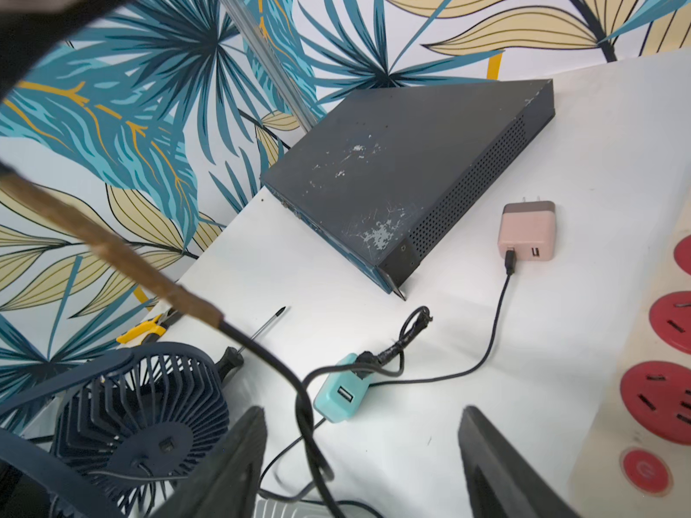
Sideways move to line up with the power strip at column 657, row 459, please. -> 138 mm to the right
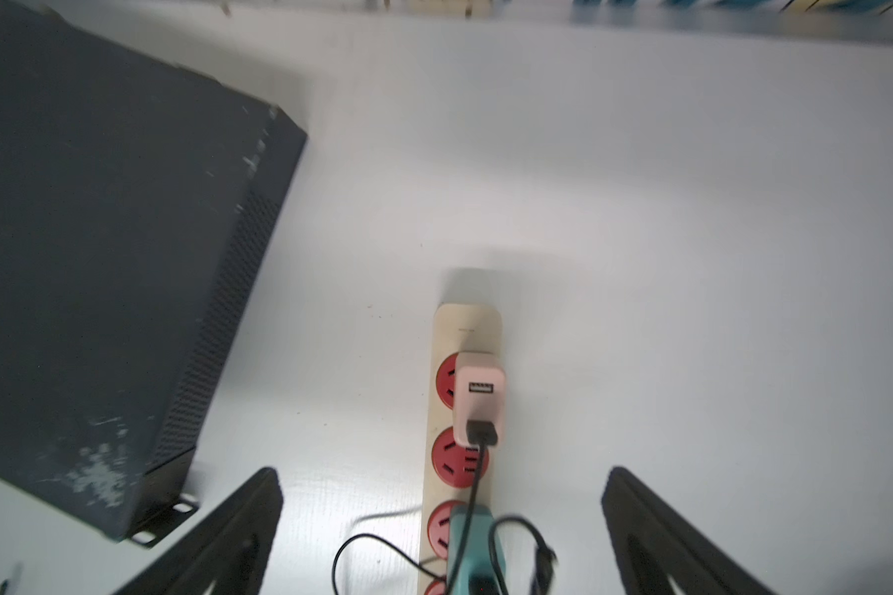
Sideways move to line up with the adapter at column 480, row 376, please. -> 19 mm to the right
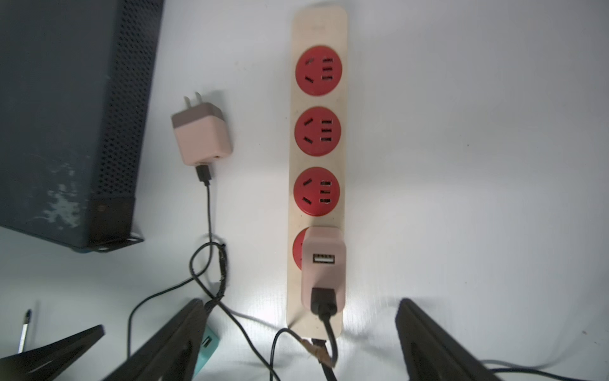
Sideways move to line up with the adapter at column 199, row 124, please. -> 91 mm to the left
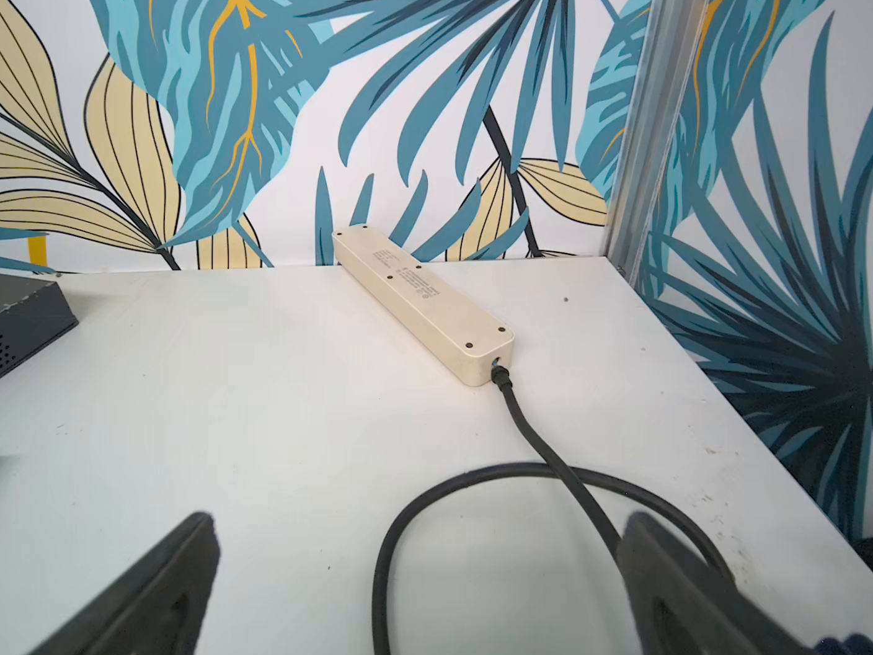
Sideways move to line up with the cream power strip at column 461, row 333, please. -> 32 mm to the right
